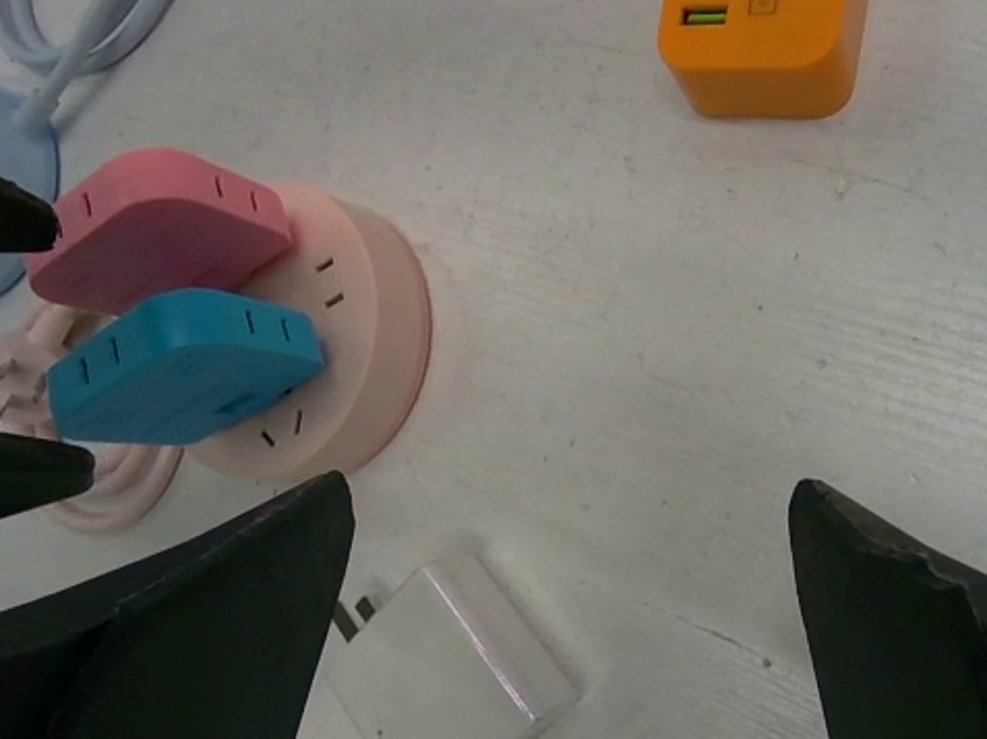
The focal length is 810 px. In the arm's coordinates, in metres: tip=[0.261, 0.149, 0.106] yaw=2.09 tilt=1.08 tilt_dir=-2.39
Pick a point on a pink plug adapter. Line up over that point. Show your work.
Pink plug adapter: pixel (158, 220)
Going straight down, the gripper lands at: (708, 507)
Gap right in the picture: about -0.134 m
Gap up in the picture: about 0.078 m
Picture right, in the arm's axes = (cos(yaw), sin(yaw)) = (cos(2.09), sin(2.09)) = (-0.496, 0.868)
Picture up, in the arm's axes = (-sin(yaw), cos(yaw)) = (-0.868, -0.496)
Move = gap right * picture right + gap up * picture up = -0.134 * (-0.496, 0.868) + 0.078 * (-0.868, -0.496) = (-0.001, -0.155) m
Goal = tip + move = (0.261, 0.149) + (-0.001, -0.155) = (0.260, -0.006) m
Length of the move = sqrt((-0.001)^2 + (-0.155)^2) = 0.155 m
Already lined up (within 0.02 m)? 0.155 >= 0.02, so no
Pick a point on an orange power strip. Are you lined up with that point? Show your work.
Orange power strip: pixel (760, 34)
Going straight down, the gripper lands at: (708, 507)
Gap right in the picture: about 0.026 m
Gap up in the picture: about 0.120 m
Picture right, in the arm's axes = (cos(yaw), sin(yaw)) = (cos(2.09), sin(2.09)) = (-0.496, 0.868)
Picture up, in the arm's axes = (-sin(yaw), cos(yaw)) = (-0.868, -0.496)
Move = gap right * picture right + gap up * picture up = 0.026 * (-0.496, 0.868) + 0.120 * (-0.868, -0.496) = (-0.117, -0.037) m
Goal = tip + move = (0.261, 0.149) + (-0.117, -0.037) = (0.144, 0.112) m
Length of the move = sqrt((-0.117)^2 + (-0.037)^2) = 0.123 m
Lined up (within 0.02 m)? 0.123 >= 0.02, so no
